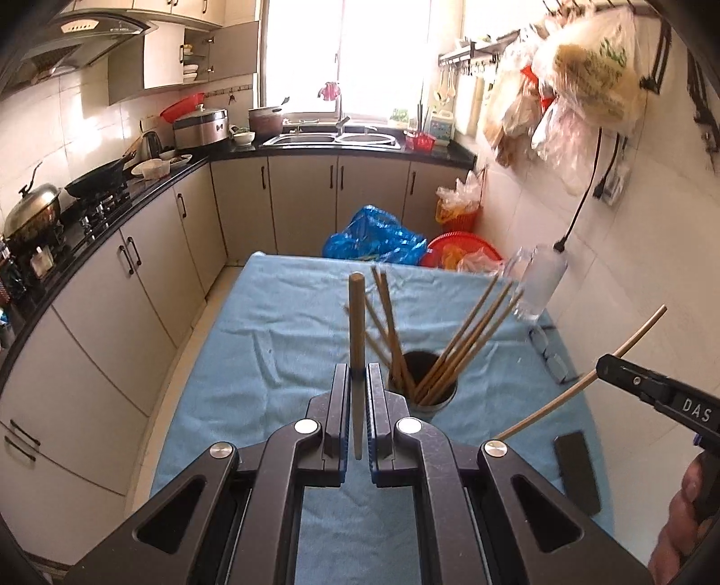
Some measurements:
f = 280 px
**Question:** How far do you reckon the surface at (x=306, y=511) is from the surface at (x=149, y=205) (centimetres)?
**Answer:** They're about 116.0 cm apart.

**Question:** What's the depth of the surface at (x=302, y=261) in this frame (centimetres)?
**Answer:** I'd say 60.8 cm.

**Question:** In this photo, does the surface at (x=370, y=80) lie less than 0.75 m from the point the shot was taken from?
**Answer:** no

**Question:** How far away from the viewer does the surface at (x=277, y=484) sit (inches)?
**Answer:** It's about 2.2 in away.

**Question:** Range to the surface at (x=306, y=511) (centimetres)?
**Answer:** The camera is 25.4 cm from the surface at (x=306, y=511).

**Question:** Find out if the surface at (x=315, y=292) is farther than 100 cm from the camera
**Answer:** no

